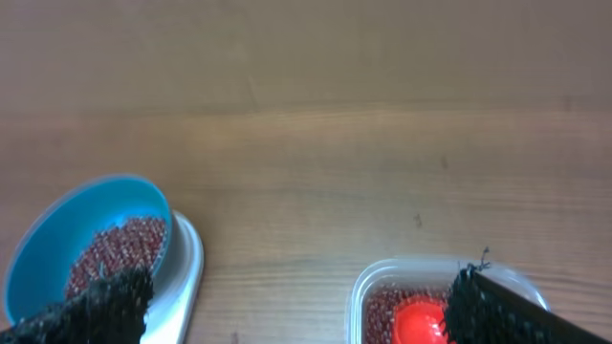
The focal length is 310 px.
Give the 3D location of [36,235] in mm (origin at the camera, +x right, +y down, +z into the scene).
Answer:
(-287, 70, 331)

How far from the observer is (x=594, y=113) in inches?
16.88

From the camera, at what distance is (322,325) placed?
329mm

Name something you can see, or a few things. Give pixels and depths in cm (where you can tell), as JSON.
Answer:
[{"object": "clear tub", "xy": [383, 280]}, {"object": "red scoop", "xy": [419, 328], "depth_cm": 27.3}]

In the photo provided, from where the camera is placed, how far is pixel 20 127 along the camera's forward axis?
2.056ft

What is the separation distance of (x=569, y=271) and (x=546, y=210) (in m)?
0.07

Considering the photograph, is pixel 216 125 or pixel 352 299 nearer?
pixel 352 299

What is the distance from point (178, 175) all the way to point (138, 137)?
0.455 feet

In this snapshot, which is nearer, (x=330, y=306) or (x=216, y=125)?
(x=330, y=306)

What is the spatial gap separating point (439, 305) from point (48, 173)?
631mm

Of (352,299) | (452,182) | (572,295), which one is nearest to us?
(352,299)

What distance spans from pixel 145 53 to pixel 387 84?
0.37 meters

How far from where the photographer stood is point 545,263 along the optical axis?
329 millimetres

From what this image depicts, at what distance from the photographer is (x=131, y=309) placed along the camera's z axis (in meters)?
0.08

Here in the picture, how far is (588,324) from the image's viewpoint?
0.29 m

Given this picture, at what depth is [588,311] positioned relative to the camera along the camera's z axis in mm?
299

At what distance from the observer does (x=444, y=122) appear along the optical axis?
0.46 meters

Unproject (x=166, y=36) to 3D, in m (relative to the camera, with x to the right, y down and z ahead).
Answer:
(-0.198, -0.194, 0.447)
